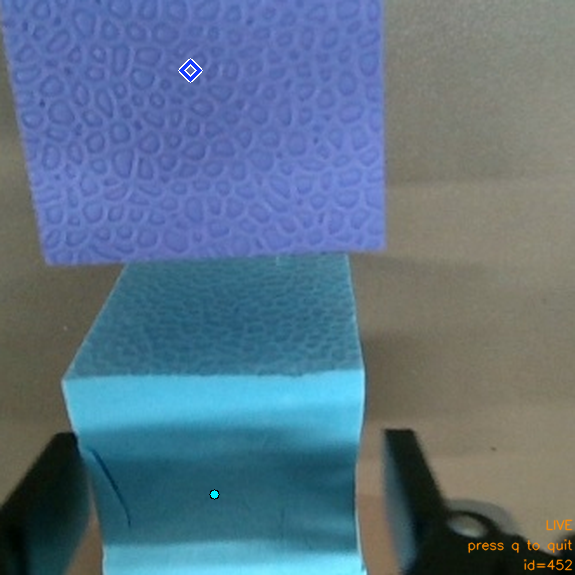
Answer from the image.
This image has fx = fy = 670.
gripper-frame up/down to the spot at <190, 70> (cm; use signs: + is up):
+8.9
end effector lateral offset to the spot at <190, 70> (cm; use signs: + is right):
-0.4
